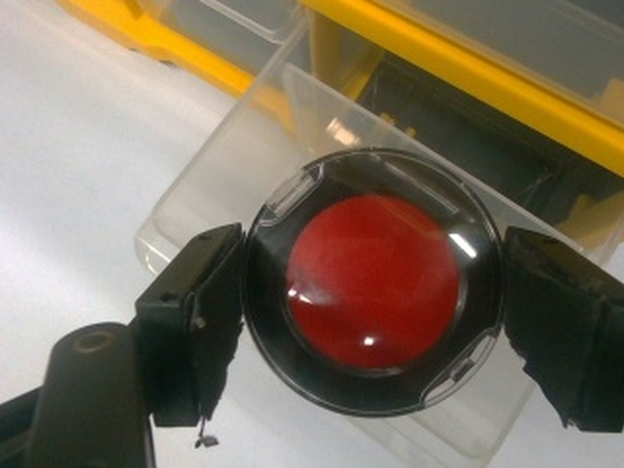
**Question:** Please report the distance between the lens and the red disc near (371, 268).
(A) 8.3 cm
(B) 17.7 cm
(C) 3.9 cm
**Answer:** A

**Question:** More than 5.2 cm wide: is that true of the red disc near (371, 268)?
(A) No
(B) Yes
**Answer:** A

